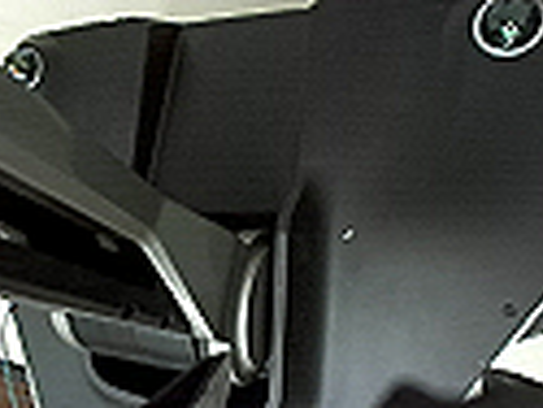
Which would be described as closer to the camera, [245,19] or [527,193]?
[527,193]

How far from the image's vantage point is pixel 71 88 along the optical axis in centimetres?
47.9

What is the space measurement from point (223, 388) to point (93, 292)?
14.3cm

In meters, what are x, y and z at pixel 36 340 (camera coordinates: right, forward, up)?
(-0.263, 0.457, -0.154)

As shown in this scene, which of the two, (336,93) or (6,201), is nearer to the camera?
(6,201)

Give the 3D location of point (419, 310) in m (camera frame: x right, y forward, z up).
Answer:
(0.119, 0.310, -0.086)

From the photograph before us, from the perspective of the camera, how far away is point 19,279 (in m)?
0.20

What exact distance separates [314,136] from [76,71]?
31.4cm

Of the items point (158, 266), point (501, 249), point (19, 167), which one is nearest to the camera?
point (19, 167)

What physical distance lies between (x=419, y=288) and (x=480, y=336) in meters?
0.06

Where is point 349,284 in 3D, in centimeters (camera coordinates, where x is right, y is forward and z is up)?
(6.6, 32.7, -6.8)

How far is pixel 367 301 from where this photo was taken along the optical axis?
322mm

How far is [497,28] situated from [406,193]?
14.9 centimetres

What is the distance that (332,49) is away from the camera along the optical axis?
35.8 cm

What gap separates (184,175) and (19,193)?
263mm

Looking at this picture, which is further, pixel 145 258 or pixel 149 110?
pixel 149 110

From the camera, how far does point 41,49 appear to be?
0.49 meters

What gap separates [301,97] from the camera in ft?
1.31

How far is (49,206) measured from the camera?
0.20 meters

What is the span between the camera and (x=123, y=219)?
21.8 cm

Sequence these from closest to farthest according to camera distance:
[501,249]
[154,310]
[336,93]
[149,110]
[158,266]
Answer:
[158,266], [154,310], [501,249], [336,93], [149,110]

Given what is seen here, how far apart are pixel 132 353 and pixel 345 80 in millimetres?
297

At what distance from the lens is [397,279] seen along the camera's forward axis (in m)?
0.32
